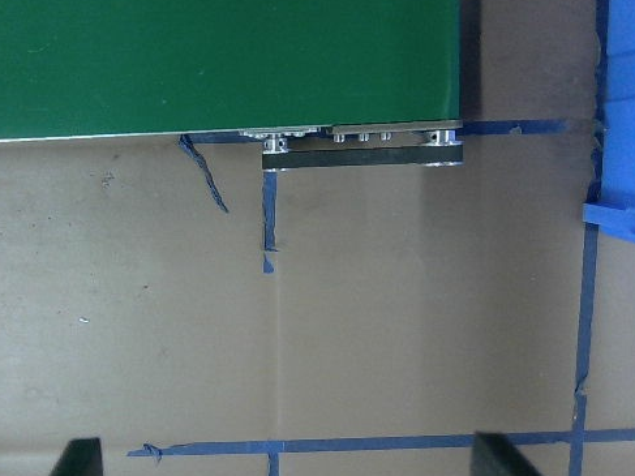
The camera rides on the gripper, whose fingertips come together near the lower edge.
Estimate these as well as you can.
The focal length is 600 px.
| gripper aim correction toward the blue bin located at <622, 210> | Right by 9.3 inches, up by 2.0 inches |
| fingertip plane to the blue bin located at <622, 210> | 9.3 inches |
